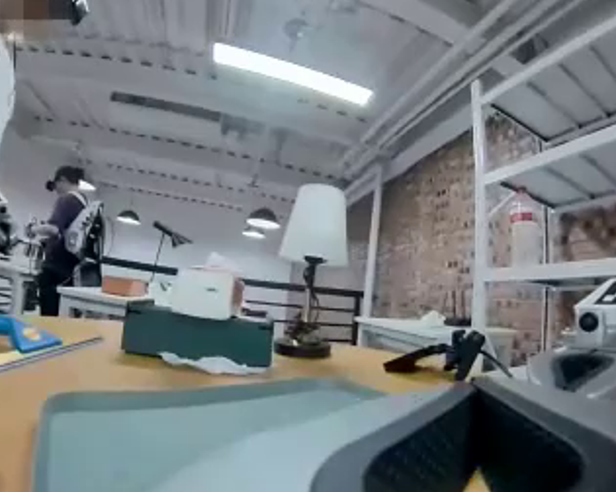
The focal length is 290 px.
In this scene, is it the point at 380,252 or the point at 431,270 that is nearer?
the point at 431,270

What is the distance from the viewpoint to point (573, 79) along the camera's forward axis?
798 mm

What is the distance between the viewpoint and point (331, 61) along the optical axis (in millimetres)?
2459

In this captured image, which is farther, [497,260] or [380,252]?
[380,252]

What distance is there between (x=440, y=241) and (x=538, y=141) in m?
1.16

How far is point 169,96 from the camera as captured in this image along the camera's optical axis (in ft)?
9.35

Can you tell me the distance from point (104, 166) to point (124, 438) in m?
5.98

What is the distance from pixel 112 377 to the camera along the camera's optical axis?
0.33 meters

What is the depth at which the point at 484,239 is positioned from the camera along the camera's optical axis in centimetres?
103.2

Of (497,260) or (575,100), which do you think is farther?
(497,260)

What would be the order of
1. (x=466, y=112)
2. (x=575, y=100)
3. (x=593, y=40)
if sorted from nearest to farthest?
(x=593, y=40)
(x=575, y=100)
(x=466, y=112)

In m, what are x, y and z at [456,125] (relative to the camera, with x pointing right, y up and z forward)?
(1.267, 1.066, 2.249)

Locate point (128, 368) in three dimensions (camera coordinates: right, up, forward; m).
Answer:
(-0.253, -0.167, 0.377)

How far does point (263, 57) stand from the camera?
6.041 ft

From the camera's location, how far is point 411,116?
7.810 ft

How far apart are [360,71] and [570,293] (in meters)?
2.51

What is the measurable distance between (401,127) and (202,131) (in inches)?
101.89

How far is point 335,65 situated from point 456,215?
5.820ft

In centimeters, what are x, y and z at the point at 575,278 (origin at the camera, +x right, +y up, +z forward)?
(79.3, -10.3, 66.2)

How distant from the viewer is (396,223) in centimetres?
303.0

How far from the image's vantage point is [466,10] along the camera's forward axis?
1.44 m

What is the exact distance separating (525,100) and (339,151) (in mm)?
3038

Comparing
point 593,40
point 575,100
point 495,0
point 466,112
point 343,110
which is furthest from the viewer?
point 343,110
